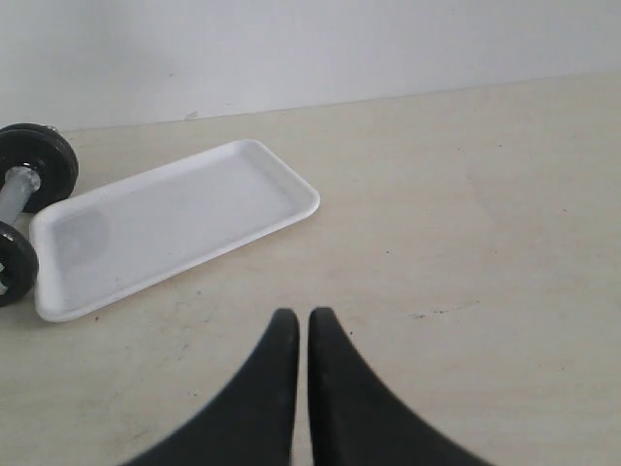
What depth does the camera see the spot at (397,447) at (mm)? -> about 63 mm
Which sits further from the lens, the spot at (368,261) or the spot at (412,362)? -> the spot at (368,261)
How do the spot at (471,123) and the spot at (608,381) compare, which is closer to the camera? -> the spot at (608,381)
